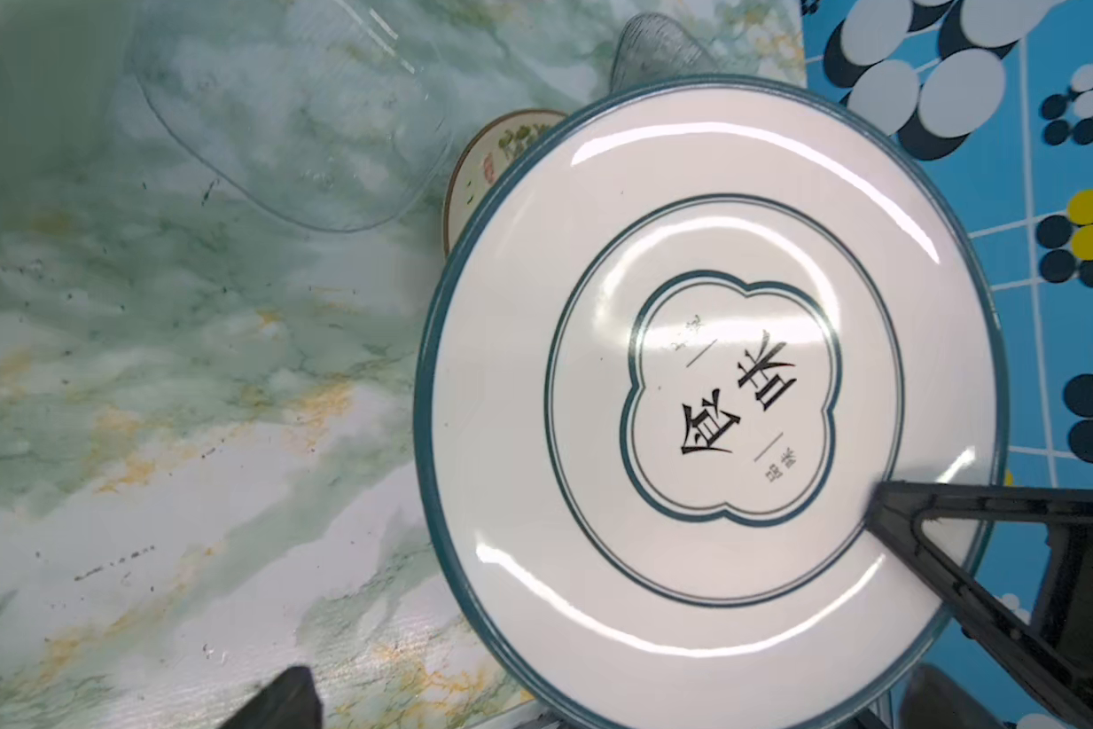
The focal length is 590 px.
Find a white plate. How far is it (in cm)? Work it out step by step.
Location: (714, 339)
Edges: (582, 724), (832, 104)
Size in pixels = sqrt((832 - 582)^2 + (724 - 104)^2) = 669 px
Actual size: about 18.8 cm
Depth = focal length * actual size / size in pixels = 590 * 18.8 / 669 = 16.6 cm
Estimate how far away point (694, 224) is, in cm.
17.6
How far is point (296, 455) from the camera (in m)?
0.310
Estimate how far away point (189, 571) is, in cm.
27.8
